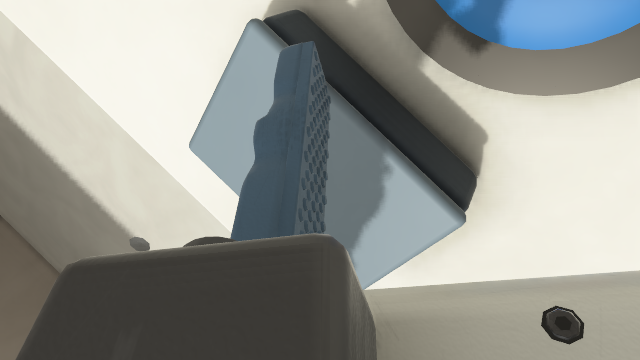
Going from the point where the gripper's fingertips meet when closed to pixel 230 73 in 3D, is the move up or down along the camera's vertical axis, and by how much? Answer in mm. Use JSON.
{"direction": "up", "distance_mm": 34}

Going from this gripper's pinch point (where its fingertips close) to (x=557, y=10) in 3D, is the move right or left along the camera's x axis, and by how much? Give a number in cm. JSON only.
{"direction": "right", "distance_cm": 10.6}

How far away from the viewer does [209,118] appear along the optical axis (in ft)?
0.982

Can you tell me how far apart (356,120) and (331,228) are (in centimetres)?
8.7

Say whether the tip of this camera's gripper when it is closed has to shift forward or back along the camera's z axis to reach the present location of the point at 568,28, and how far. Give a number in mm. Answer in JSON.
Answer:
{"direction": "forward", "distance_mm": 56}

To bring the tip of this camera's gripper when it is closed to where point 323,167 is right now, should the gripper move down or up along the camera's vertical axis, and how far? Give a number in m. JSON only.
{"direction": "down", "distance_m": 0.032}

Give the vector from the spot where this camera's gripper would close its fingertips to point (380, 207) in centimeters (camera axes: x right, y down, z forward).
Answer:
(3.7, 5.3, 13.2)

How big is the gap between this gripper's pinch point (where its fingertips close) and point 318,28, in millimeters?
164

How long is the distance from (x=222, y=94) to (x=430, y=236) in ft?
0.550

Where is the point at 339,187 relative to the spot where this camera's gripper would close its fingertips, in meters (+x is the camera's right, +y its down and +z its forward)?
(0.011, 0.041, 0.140)

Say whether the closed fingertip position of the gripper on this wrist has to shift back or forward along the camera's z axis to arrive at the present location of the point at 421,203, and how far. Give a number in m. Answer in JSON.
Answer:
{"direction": "forward", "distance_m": 0.116}

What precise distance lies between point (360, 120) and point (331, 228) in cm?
8.7

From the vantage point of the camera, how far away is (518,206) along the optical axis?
28.5 cm

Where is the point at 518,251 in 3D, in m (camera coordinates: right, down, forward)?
(0.146, 0.053, 0.302)

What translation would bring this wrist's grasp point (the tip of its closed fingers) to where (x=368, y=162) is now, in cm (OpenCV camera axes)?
(2.8, 2.5, 12.0)

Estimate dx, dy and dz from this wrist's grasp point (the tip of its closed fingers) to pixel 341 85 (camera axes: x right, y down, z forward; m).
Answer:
(0.012, -0.023, 0.124)

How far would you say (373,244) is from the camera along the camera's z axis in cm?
28.2

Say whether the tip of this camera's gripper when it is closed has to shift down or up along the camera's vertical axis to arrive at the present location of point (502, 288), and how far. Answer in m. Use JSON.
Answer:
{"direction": "down", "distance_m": 0.050}

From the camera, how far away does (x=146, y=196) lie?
1.966 meters

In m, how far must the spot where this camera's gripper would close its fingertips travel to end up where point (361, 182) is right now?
0.137
